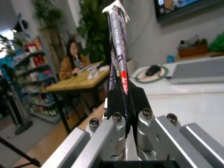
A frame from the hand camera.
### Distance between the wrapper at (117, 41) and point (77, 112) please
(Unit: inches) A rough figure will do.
86in

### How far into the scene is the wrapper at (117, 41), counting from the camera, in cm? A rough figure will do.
14cm

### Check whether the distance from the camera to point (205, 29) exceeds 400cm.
nope

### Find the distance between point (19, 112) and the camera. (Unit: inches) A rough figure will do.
124in

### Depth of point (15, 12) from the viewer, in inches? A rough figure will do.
144in

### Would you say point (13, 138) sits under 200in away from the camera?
yep

